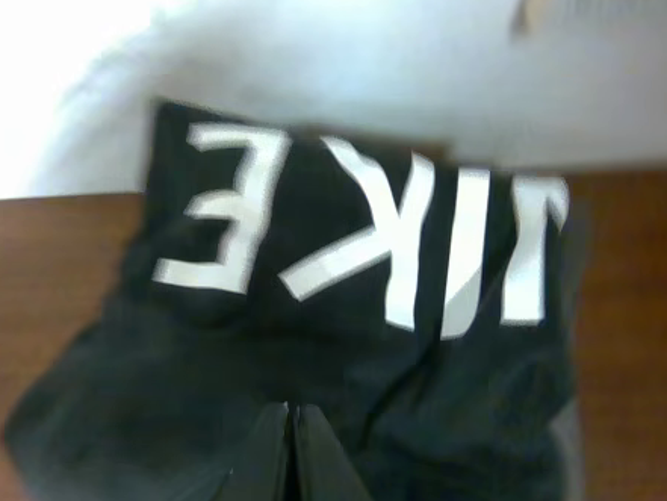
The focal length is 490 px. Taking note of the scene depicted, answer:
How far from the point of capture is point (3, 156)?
13.76 inches

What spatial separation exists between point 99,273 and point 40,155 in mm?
99

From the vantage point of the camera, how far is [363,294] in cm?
25.9

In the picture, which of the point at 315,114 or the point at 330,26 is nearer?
the point at 330,26

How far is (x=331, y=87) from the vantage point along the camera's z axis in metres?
0.304

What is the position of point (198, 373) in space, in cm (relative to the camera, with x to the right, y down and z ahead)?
(-7.0, 6.3, 24.8)

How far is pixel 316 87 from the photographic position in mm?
303

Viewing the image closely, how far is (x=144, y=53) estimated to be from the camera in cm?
27.3

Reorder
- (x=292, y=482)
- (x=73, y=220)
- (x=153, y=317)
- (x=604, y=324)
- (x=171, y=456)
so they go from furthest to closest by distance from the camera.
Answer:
(x=73, y=220) → (x=604, y=324) → (x=153, y=317) → (x=171, y=456) → (x=292, y=482)

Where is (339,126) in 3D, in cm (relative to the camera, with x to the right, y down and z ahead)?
(0.3, -8.5, 33.6)

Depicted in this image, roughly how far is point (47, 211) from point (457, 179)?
0.329 m

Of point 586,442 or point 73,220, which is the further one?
point 73,220

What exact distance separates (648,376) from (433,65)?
23.7cm

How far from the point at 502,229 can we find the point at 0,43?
302 millimetres

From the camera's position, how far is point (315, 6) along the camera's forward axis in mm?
254

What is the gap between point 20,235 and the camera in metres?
0.382

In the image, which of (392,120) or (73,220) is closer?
(392,120)

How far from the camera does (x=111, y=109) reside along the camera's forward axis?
0.313 meters

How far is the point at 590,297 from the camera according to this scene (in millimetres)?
352

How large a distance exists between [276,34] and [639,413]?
0.313m

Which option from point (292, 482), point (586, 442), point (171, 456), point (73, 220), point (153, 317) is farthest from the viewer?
point (73, 220)

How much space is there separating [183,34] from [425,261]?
18.1 cm

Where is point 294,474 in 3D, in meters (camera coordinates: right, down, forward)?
(-0.006, 0.033, 0.071)
